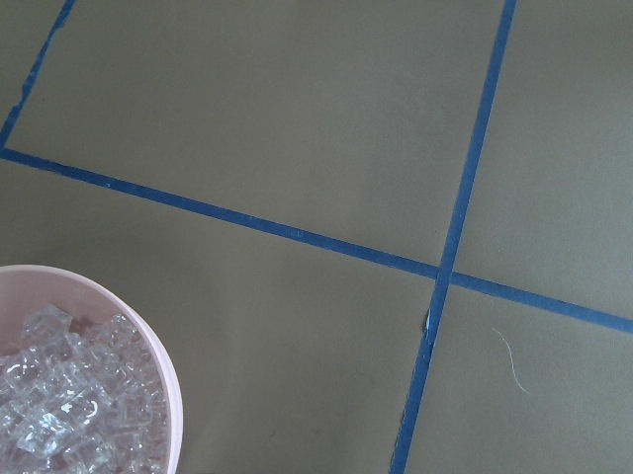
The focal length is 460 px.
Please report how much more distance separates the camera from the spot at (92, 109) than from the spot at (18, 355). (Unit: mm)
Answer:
Roughly 93 millimetres
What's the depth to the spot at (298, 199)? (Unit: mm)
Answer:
Roughly 378 millimetres
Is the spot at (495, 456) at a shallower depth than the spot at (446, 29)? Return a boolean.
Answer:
True
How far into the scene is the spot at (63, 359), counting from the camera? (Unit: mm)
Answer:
Roughly 313 millimetres
